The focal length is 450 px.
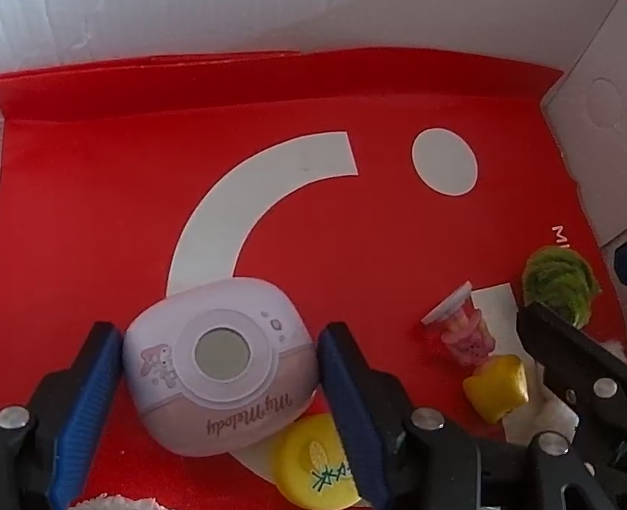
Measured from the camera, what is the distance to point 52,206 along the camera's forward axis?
0.142m

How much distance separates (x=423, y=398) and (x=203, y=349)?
0.085 metres

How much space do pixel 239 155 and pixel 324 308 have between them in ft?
0.210

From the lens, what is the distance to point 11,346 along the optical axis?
122 millimetres

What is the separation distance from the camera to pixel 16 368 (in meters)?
0.120

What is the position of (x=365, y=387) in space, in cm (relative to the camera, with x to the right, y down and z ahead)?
(1.2, 2.7, 9.3)

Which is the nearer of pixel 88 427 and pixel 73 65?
pixel 88 427

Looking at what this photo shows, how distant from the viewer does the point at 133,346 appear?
0.104 meters

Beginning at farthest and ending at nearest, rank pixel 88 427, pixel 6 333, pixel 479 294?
pixel 479 294
pixel 6 333
pixel 88 427

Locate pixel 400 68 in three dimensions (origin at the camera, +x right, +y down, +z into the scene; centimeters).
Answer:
(4.1, -8.0, 18.8)

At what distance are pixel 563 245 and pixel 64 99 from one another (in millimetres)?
221

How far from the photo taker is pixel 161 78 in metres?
0.158

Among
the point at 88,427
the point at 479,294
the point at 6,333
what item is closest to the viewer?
the point at 88,427

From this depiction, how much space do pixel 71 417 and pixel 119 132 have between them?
119 millimetres

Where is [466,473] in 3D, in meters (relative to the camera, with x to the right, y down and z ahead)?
(0.027, 0.036, 0.068)

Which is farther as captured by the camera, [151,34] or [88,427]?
[151,34]

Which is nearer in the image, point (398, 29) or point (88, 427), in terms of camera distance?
point (88, 427)

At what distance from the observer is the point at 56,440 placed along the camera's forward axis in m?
0.067

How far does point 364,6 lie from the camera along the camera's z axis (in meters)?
0.164

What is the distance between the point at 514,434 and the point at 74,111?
207mm

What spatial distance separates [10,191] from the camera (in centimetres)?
13.9

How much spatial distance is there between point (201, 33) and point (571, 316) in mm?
179

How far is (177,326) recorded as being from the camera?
0.103 metres
